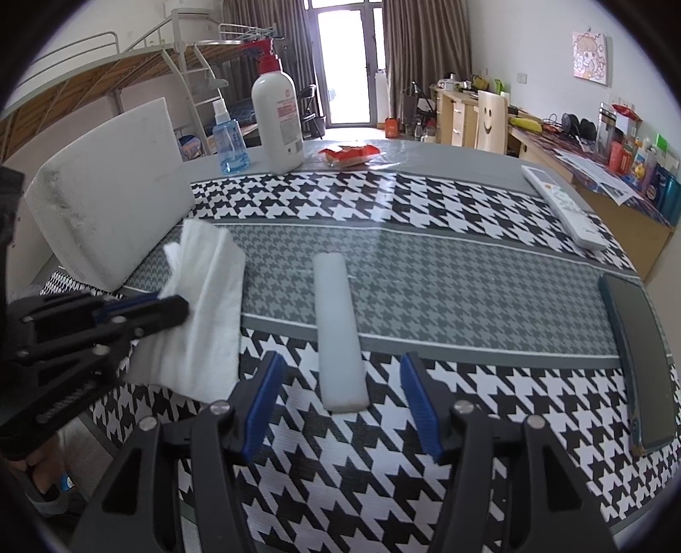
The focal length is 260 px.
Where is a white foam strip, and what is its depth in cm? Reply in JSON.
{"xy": [340, 314], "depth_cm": 15.5}
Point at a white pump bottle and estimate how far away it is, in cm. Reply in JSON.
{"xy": [279, 114], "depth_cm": 26.9}
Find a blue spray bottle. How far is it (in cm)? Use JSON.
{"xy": [230, 142], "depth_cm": 33.5}
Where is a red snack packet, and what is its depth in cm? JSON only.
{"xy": [350, 153], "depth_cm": 30.1}
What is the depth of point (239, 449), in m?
0.061
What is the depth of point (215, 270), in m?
0.160
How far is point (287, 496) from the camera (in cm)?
9.1
